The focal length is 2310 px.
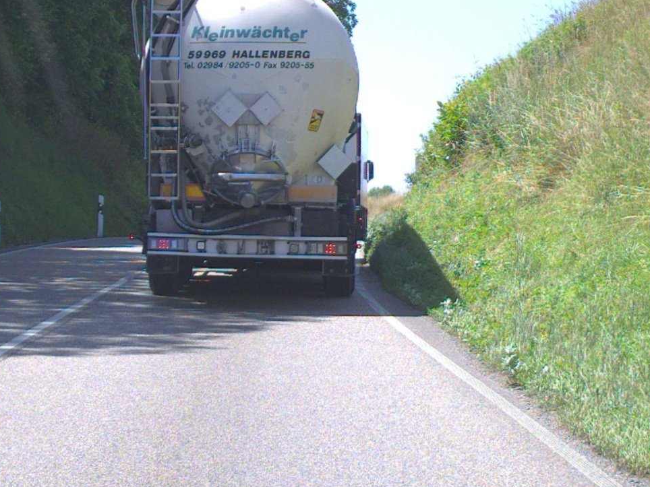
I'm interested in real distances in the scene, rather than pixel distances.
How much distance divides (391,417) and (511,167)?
60.4ft

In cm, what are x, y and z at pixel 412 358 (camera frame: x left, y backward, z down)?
(-77, -2040, 101)

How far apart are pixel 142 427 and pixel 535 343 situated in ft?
17.8

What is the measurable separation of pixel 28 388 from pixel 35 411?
1.43 m

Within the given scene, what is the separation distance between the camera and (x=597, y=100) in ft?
101

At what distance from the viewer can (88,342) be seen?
21149 millimetres

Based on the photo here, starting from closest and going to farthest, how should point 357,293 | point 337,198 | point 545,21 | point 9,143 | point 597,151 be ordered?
1. point 337,198
2. point 357,293
3. point 597,151
4. point 545,21
5. point 9,143

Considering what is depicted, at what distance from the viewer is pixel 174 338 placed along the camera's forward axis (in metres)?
22.0

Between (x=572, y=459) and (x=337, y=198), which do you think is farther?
(x=337, y=198)

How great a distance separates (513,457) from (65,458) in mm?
2626

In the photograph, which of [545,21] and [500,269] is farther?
[545,21]

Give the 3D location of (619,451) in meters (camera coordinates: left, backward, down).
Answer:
(-1.70, -13.29, 1.19)

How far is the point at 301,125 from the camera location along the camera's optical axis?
83.9 ft

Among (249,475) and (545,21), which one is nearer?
(249,475)

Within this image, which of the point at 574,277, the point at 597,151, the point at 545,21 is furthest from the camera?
the point at 545,21

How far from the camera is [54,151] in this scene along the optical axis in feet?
193

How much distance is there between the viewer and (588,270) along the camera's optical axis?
2427 centimetres

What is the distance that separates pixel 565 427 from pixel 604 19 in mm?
22034

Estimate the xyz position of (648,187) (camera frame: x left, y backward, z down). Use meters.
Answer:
(-3.61, -25.83, -0.62)

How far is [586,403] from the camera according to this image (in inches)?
619

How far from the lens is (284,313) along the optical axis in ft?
83.6

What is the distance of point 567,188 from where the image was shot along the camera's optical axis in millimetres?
30226

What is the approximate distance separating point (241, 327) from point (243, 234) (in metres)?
2.41
